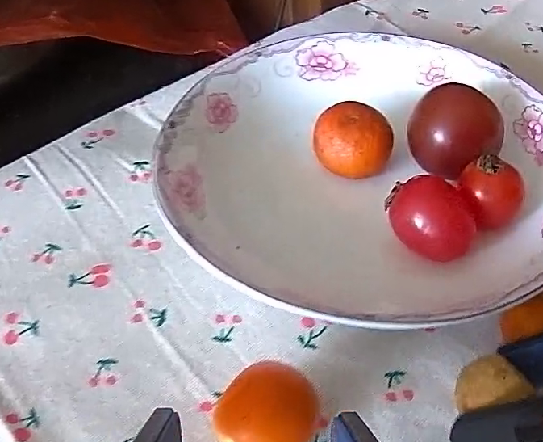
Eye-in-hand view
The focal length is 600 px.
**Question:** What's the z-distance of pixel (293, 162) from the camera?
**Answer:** Roughly 0.272 m from the viewpoint.

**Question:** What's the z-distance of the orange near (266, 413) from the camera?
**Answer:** Roughly 0.155 m from the viewpoint.

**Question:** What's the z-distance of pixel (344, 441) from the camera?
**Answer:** Roughly 0.127 m from the viewpoint.

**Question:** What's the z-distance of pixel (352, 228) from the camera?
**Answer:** Roughly 0.243 m from the viewpoint.

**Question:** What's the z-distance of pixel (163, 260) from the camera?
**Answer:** Roughly 0.242 m from the viewpoint.

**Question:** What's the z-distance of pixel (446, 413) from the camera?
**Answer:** Roughly 0.190 m from the viewpoint.

